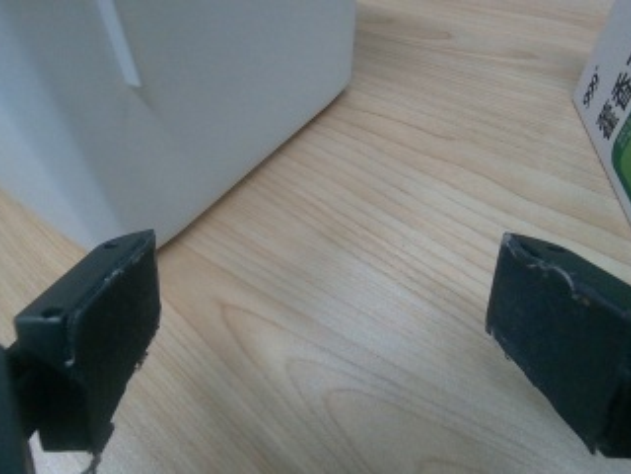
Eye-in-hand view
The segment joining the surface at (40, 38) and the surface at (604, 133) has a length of 21 centimeters.
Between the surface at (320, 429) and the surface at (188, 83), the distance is 11 centimeters.
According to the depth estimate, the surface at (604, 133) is 19 centimeters from the camera.
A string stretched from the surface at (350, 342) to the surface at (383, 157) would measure 9 centimeters.
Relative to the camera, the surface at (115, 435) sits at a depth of 12 centimeters.
